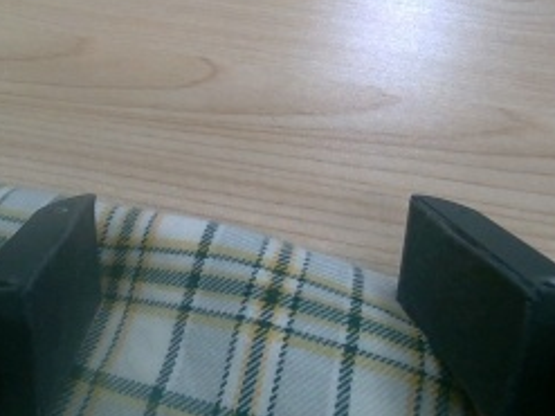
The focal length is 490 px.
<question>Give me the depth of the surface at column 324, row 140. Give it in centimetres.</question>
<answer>13.1</answer>
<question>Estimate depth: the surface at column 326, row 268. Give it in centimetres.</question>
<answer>10.6</answer>
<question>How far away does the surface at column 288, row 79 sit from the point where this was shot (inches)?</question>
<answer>5.5</answer>
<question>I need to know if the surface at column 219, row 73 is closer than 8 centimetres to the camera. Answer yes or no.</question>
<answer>No.</answer>
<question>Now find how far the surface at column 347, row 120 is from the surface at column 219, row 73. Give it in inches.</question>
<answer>1.5</answer>
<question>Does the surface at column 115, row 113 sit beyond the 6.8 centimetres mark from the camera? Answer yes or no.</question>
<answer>Yes.</answer>
